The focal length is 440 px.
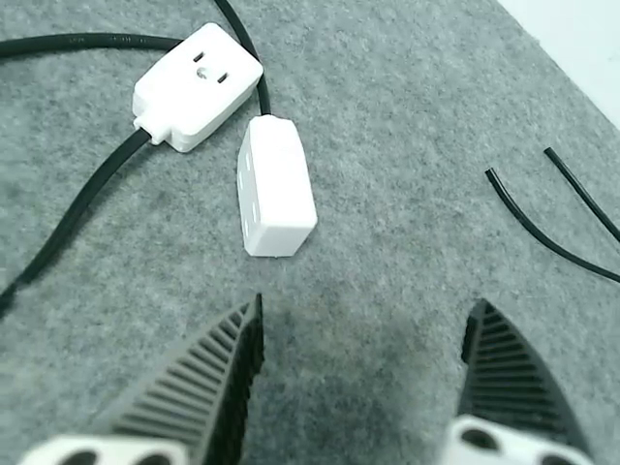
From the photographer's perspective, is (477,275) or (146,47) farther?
(477,275)

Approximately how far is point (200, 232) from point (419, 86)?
174 mm

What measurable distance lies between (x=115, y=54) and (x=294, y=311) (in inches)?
5.05

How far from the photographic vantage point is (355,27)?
25.9cm

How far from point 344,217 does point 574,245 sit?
0.18 m

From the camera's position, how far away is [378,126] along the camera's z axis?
239 mm

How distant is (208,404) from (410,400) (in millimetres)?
127

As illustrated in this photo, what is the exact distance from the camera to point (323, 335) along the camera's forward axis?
7.03 inches

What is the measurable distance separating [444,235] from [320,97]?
0.321ft

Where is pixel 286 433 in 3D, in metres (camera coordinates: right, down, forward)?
(-0.008, 0.072, 0.158)

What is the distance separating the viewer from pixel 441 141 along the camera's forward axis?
0.26m

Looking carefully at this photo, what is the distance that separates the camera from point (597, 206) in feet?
1.02

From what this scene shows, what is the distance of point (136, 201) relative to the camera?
16.3 cm

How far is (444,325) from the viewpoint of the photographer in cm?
21.0

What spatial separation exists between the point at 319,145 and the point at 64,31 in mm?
116

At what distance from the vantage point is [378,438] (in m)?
0.17

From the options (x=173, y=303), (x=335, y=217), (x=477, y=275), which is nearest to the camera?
(x=173, y=303)

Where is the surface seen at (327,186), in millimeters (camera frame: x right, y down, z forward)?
(10, -23, 208)

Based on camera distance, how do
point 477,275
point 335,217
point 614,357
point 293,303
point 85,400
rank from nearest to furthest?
point 85,400
point 293,303
point 335,217
point 477,275
point 614,357

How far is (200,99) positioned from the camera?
16.8 cm

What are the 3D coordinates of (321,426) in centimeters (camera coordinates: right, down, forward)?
(0.5, 7.3, 16.5)

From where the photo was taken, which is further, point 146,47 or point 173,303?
point 146,47
